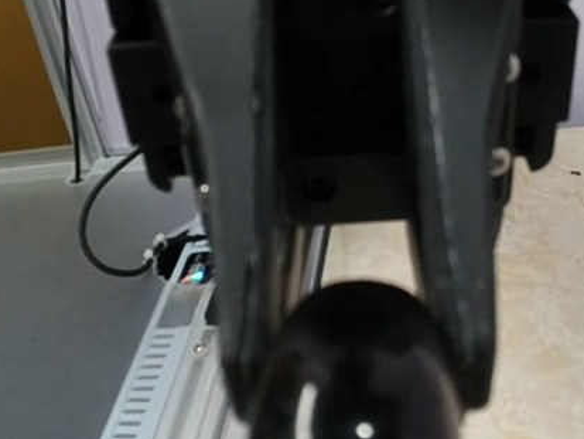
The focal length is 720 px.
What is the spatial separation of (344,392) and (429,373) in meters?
0.011

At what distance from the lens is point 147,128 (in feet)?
0.533

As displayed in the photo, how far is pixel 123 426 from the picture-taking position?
1.590 ft

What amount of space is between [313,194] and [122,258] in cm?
52.6

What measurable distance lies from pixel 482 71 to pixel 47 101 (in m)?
1.527

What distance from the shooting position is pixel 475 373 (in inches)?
3.46

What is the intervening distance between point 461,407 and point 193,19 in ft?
0.243

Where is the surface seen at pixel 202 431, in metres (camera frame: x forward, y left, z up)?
(0.468, 0.059, -0.139)

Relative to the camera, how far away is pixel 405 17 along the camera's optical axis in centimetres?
11.5

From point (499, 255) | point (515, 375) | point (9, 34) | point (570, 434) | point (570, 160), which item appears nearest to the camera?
point (570, 434)

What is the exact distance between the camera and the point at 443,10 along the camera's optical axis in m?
0.113

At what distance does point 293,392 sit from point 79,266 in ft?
2.007

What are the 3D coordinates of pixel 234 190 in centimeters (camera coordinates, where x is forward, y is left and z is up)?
(10.0, 0.8, 0.4)

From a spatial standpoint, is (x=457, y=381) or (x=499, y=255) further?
(x=499, y=255)

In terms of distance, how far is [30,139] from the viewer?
5.176 ft

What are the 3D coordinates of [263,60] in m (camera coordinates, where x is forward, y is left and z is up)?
(0.111, 0.005, 0.025)

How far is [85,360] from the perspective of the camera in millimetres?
550

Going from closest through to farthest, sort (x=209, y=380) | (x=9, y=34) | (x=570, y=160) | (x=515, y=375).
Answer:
(x=515, y=375) → (x=209, y=380) → (x=570, y=160) → (x=9, y=34)

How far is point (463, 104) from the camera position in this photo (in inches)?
4.10

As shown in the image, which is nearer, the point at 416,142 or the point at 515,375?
the point at 416,142

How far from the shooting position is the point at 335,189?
160mm

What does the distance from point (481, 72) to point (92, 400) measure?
467 mm

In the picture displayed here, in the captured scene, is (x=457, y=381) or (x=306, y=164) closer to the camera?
(x=457, y=381)
